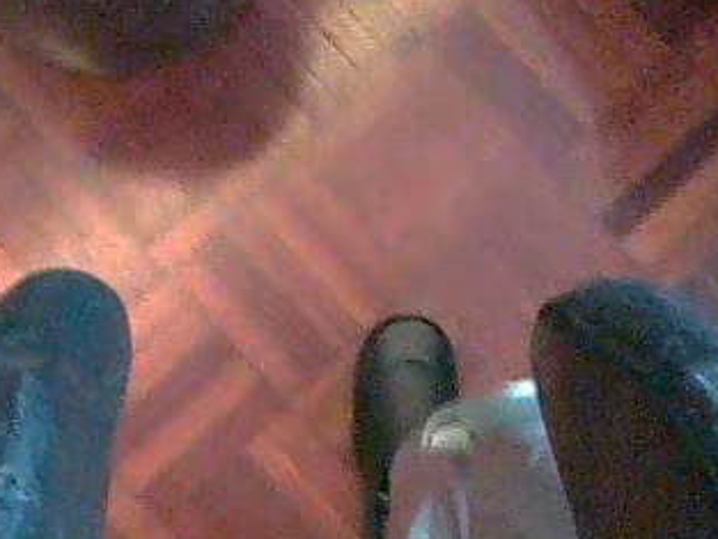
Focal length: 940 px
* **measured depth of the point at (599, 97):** 669 millimetres
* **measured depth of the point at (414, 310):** 661 millimetres
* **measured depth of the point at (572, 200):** 666 millimetres
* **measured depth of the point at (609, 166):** 667 millimetres
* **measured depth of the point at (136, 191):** 651 millimetres
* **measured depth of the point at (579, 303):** 98 millimetres
